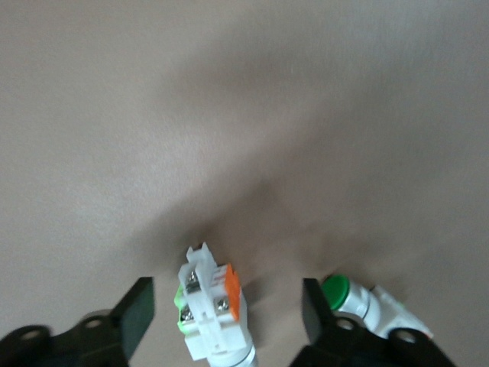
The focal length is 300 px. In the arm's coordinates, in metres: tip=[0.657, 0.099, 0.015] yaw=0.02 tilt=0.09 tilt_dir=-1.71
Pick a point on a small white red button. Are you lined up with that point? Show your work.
Small white red button: pixel (210, 306)
Where the gripper would land: (228, 298)
Error right in the picture ≈ -0.007 m
Error up in the picture ≈ 0.005 m (measured parallel to the ground, though from here the point appears below the landing spot)
Picture right, in the arm's axes = (cos(yaw), sin(yaw)) = (cos(0.02), sin(0.02)) = (1.000, 0.020)
Picture up, in the arm's axes = (-sin(yaw), cos(yaw)) = (-0.020, 1.000)
Move = error right × picture right + error up × picture up = -0.007 × (1.000, 0.020) + 0.005 × (-0.020, 1.000) = (-0.007, 0.005) m
Target = tip + move = (0.657, 0.099) + (-0.007, 0.005) = (0.650, 0.104) m
Length of the move = √((-0.007)² + 0.005²) = 0.009 m
Lined up (within 0.02 m)? 0.009 < 0.02, so yes
